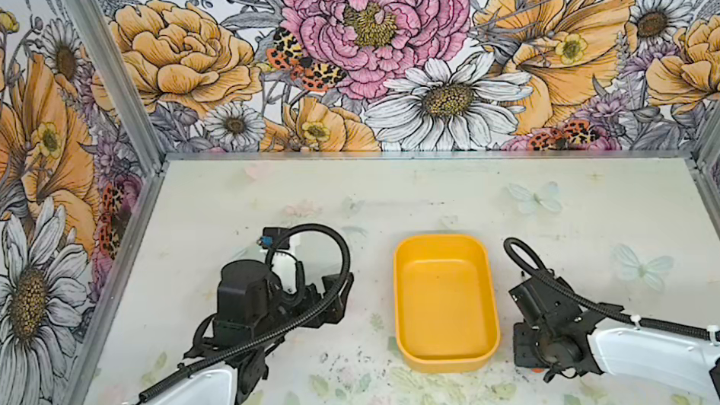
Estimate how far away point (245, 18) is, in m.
1.03
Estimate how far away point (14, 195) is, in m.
0.84
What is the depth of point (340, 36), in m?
1.06
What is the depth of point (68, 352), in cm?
97.0
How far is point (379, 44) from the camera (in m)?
1.08
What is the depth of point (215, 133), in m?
1.24
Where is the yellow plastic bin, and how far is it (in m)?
(446, 313), 0.996 m
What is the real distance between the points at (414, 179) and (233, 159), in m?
0.40
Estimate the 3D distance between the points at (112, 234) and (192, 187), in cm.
17.7
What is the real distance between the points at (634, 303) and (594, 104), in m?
0.42
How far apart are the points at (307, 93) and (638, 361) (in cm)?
80.7
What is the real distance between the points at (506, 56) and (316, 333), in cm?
61.6
